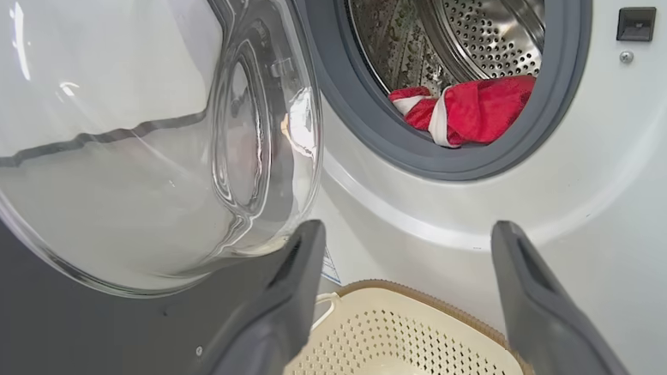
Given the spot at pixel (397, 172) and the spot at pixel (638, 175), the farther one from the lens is the spot at pixel (397, 172).
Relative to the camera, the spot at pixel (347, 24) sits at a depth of 0.524 metres.
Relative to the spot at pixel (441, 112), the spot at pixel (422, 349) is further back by 0.104 metres.
